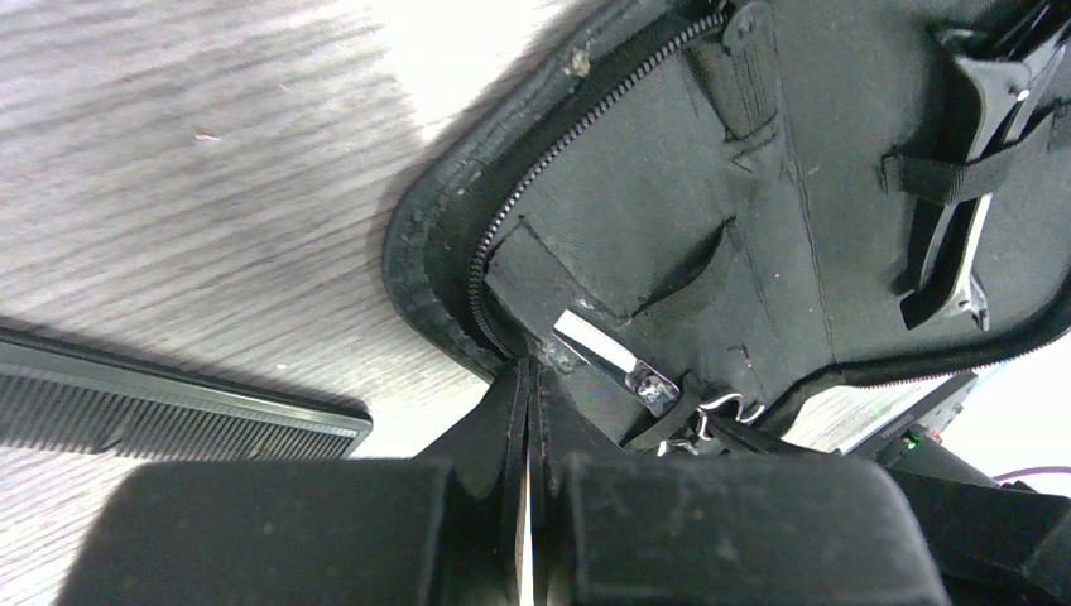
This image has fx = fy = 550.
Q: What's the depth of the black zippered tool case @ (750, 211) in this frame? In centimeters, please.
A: Its depth is about 16.4 centimetres.
